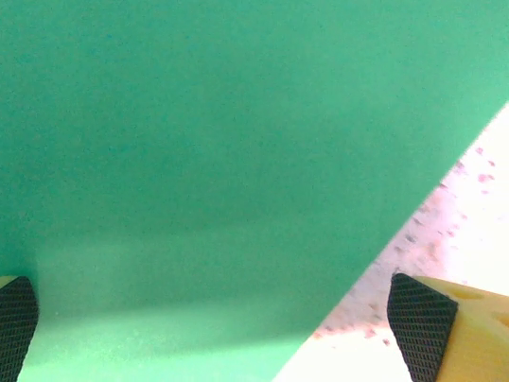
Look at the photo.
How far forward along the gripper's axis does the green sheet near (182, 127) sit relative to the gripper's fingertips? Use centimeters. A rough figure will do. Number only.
2
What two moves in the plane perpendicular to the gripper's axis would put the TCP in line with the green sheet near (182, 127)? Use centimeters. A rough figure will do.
left 1, up 4
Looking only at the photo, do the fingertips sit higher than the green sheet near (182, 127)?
no
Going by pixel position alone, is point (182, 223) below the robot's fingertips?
no
